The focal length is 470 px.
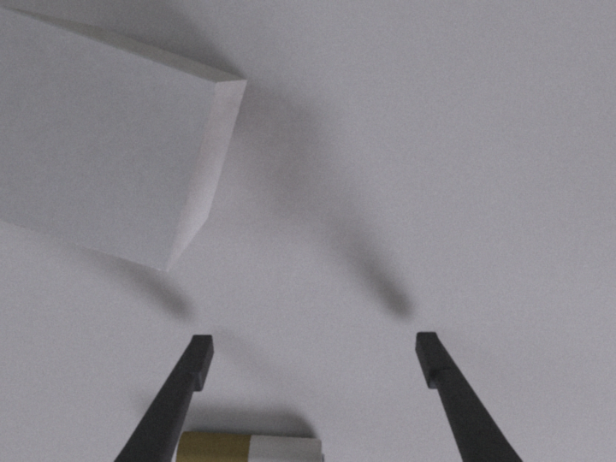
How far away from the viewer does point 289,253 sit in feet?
0.50

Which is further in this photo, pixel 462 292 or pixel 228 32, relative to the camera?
pixel 462 292

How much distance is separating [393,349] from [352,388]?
21 mm

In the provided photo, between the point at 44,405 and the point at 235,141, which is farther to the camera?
the point at 44,405

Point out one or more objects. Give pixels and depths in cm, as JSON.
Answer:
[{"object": "battery", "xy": [246, 448], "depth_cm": 16.4}]

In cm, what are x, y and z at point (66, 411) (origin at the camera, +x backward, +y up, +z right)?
(-17.2, -6.6, -8.8)

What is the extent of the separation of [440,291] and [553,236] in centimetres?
3.9

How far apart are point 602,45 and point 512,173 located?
41 millimetres

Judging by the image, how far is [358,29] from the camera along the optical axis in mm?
131

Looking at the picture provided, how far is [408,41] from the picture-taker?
0.13 metres

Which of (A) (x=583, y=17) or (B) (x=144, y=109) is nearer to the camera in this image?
(B) (x=144, y=109)

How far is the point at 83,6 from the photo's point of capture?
13.0cm

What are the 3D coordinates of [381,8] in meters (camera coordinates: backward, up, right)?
(-0.129, 0.061, 0.020)

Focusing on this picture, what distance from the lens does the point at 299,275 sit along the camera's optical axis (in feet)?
0.51

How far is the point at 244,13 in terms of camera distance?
13.0cm

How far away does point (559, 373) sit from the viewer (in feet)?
0.54

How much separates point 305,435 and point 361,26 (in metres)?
0.14

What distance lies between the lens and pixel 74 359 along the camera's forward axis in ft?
0.54
